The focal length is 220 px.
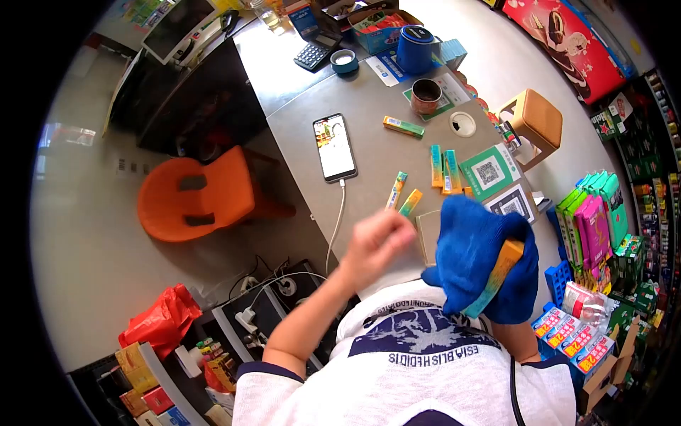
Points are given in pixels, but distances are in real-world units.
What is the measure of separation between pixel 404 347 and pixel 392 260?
0.331ft

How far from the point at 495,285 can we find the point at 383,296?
0.886ft

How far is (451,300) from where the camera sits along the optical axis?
187 millimetres

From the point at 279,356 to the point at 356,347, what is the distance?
16.0 cm

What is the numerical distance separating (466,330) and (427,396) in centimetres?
9.0

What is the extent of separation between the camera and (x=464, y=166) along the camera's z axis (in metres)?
0.439

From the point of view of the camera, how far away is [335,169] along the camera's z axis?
460mm

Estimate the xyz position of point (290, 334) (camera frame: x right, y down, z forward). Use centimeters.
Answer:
(-10.8, 16.3, 28.6)

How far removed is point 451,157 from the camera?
0.406 meters

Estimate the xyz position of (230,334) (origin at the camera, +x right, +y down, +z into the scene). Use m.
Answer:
(-0.390, 0.321, 0.497)

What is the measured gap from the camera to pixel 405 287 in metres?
0.423

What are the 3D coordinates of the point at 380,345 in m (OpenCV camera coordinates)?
(0.019, 0.127, 0.208)

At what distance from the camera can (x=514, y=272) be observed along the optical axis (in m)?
0.148

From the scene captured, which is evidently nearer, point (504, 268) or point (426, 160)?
point (504, 268)

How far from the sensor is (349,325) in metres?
0.395

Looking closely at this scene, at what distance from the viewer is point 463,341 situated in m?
0.192

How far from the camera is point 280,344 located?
28.6cm

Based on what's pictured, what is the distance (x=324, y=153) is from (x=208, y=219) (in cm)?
75.4

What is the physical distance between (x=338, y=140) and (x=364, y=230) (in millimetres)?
289
